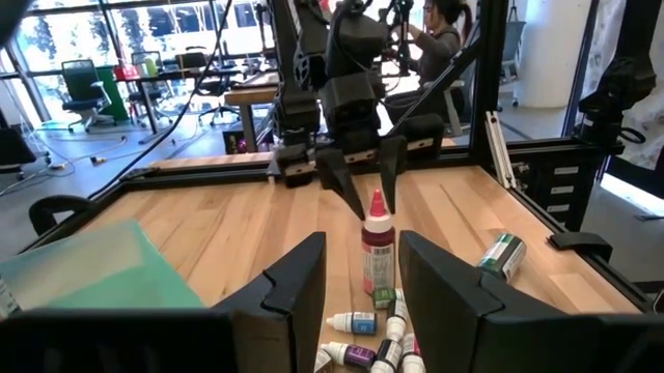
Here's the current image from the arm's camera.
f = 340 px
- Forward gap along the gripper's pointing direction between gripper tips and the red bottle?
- about 0.200 meters
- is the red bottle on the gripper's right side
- yes
